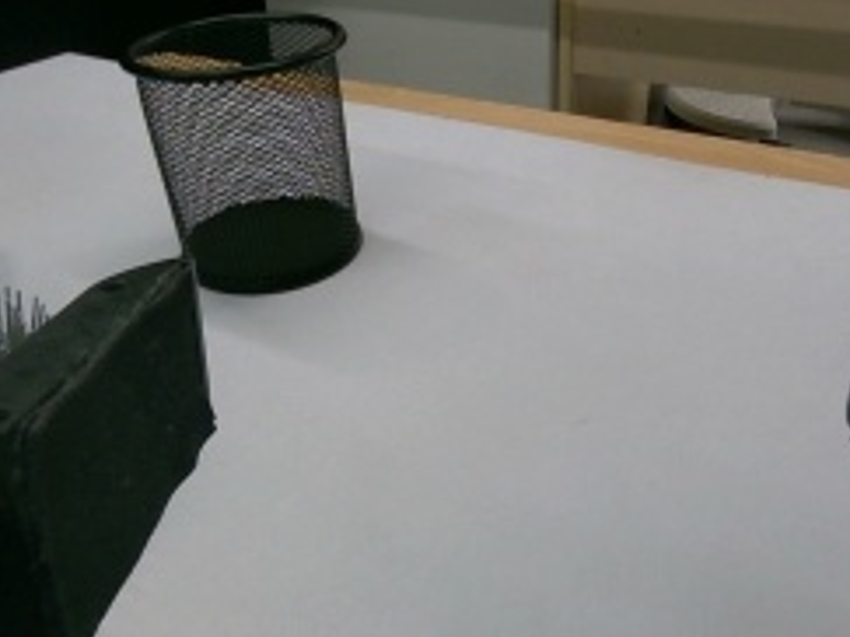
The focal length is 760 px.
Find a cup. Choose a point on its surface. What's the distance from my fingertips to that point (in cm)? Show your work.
Where the fingertips would meet: at (519, 288), depth ≈ 11.2 cm
Cup: at (236, 71), depth ≈ 27.1 cm
Forward = object depth − fingertip depth = 27.1 − 11.2 = 15.9 cm
Right of the fingertips ≈ -8.9 cm
Down from the fingertips ≈ -6.8 cm
Distance = √(forward² + right² + down²) = √(15.9² + (-8.9)² + (-6.8)²) = 19.4 cm
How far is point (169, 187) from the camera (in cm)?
31.3
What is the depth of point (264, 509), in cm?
21.9
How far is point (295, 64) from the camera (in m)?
0.281
